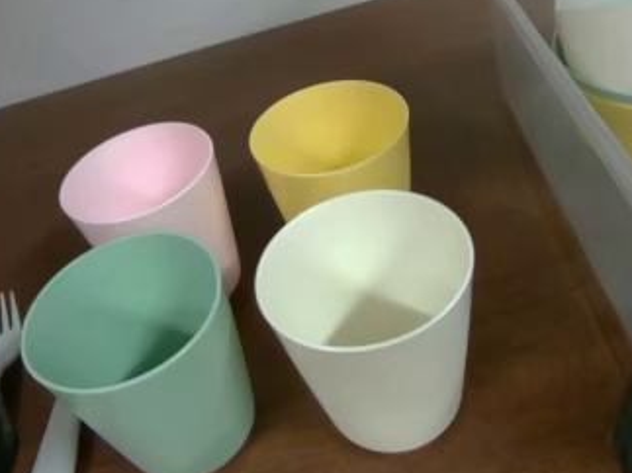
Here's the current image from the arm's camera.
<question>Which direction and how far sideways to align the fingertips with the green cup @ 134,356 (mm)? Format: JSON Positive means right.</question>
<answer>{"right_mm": -86}</answer>
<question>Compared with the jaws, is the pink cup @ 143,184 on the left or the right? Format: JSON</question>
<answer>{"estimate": "left"}</answer>
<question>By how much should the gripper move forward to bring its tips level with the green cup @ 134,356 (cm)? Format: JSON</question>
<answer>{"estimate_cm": 15.5}</answer>
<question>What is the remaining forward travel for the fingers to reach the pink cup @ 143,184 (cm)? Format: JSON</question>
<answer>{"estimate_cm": 23.4}</answer>
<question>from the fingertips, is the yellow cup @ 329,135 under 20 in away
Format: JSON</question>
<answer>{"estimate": true}</answer>
